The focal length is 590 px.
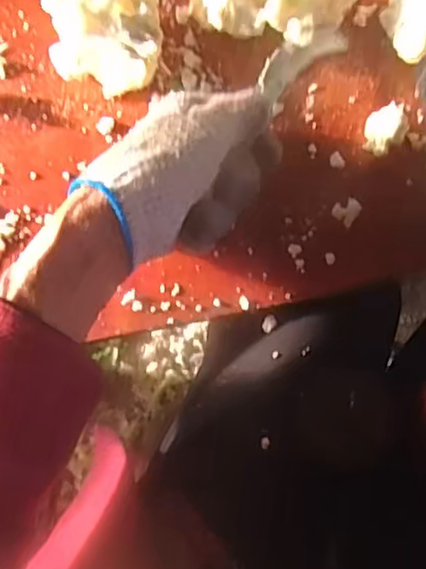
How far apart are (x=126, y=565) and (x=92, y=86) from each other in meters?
0.313

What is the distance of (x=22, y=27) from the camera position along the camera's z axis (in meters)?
0.438

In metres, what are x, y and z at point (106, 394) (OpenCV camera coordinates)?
(-0.131, 0.136, 0.726)

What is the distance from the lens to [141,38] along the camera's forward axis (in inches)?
15.68

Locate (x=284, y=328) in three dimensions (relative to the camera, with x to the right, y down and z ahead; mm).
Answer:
(46, 29, 382)

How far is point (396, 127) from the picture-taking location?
38.4 cm

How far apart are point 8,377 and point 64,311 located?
1.70 inches

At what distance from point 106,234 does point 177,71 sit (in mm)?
164

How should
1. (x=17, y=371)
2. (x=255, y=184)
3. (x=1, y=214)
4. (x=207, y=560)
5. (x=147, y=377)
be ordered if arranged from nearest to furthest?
(x=17, y=371) < (x=207, y=560) < (x=255, y=184) < (x=1, y=214) < (x=147, y=377)

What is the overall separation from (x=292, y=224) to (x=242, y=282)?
5.1 centimetres

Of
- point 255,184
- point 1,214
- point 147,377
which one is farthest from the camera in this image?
point 147,377

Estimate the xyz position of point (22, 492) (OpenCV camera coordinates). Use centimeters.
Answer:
(-10.1, 11.0, 31.1)

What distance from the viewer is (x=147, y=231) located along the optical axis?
1.051ft

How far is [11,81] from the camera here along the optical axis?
0.428 meters

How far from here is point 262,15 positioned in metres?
0.404

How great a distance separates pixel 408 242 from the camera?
0.386 m

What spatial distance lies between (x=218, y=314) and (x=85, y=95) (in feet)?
0.582

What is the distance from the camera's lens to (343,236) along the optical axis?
0.390m

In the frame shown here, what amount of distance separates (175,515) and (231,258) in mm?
165

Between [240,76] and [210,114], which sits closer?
[210,114]

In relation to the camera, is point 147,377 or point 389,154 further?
point 147,377

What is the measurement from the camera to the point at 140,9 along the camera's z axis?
15.64 inches

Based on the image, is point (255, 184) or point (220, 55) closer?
point (255, 184)
